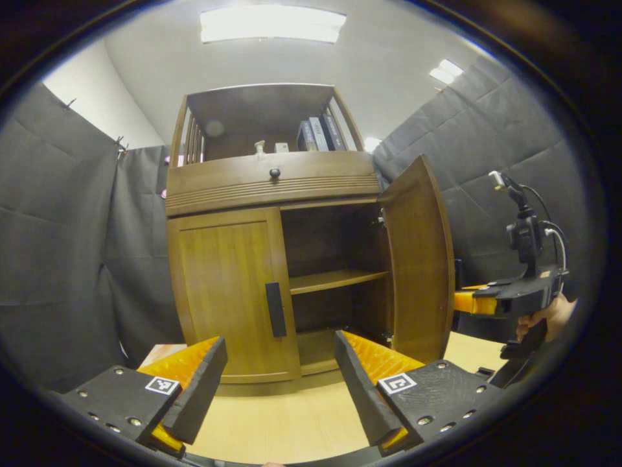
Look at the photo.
> For this image, determine the depth of the point at 365,355. I need it in m. Leave out the unit.
0.109
> What's the z-distance of the point at 350,269 from the camera? I need it in m. Leave out the unit.
0.802
> Check which of the point at 251,136 and the point at 175,93 is farther from the camera.
point at 175,93
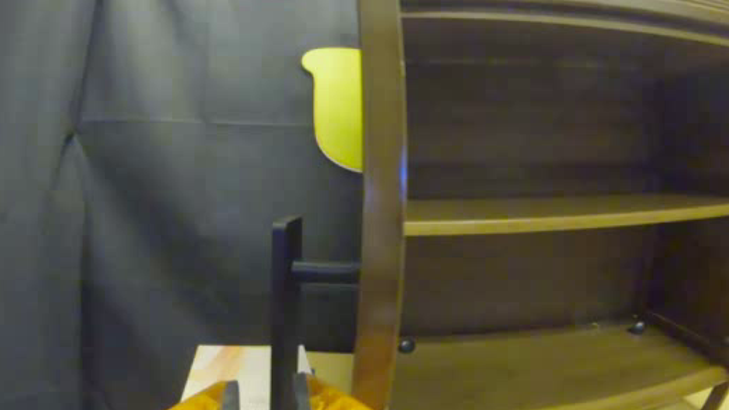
> For this image, determine the depth of the point at 217,342. I need it in m. Leave out the unit.
1.024
> What's the z-distance of the point at 140,280 from the camera? I need it in m. Leave out the unit.
0.932
> Check which of the point at 135,375 and the point at 493,360 is farther from the camera.
point at 135,375
